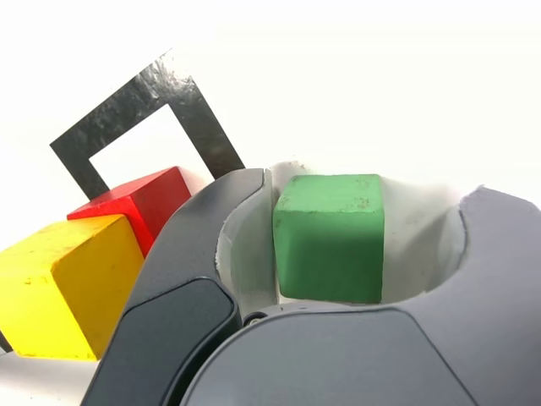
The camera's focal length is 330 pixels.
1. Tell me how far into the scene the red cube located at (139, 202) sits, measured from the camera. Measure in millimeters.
137 millimeters
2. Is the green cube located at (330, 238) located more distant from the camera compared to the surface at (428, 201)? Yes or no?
no
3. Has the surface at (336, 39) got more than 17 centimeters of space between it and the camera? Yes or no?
no
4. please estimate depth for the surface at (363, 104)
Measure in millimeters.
135 millimeters
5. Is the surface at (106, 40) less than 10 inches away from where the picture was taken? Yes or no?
yes
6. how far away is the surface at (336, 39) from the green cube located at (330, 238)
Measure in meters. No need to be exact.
0.08 meters
